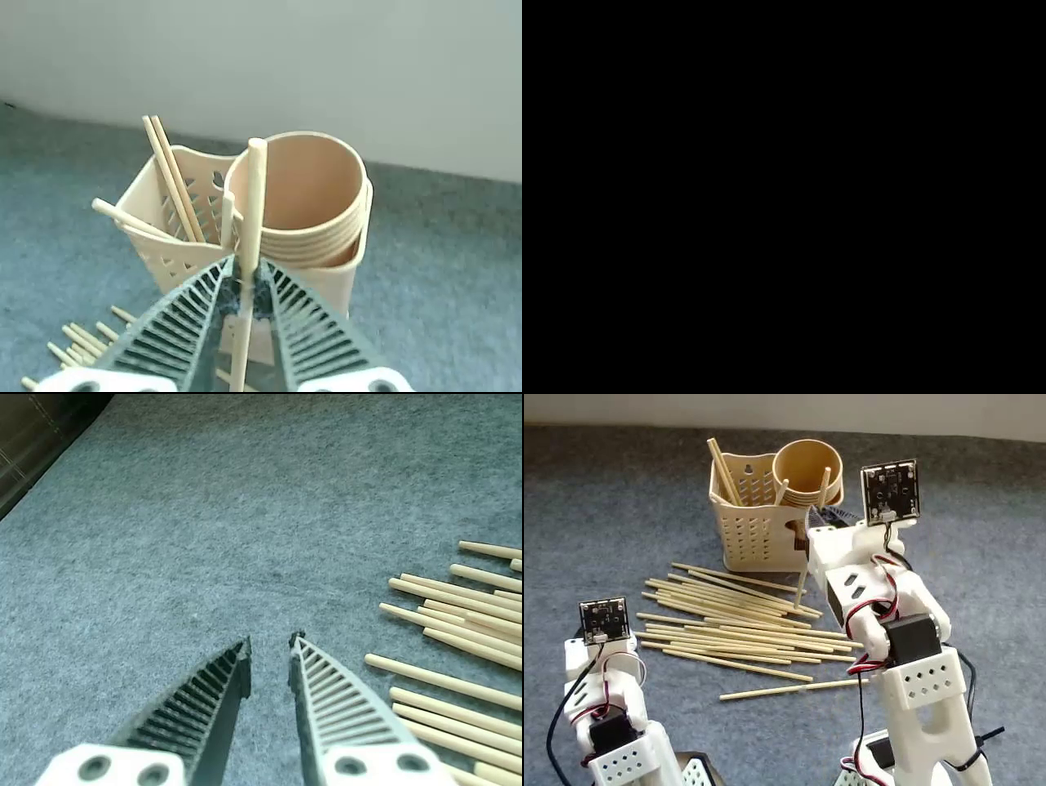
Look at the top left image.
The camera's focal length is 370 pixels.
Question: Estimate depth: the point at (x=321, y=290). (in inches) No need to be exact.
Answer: It's 8 in away.

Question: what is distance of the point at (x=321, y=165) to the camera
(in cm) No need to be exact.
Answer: The point at (x=321, y=165) sits about 22 cm away.

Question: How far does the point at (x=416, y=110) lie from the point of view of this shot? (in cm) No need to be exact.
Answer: 40 cm from the camera.

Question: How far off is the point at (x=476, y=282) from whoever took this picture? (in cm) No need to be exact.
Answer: I'd say 35 cm.

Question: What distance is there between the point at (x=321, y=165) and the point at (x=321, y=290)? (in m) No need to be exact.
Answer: About 0.07 m.

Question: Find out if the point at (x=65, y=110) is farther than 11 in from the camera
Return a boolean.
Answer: True

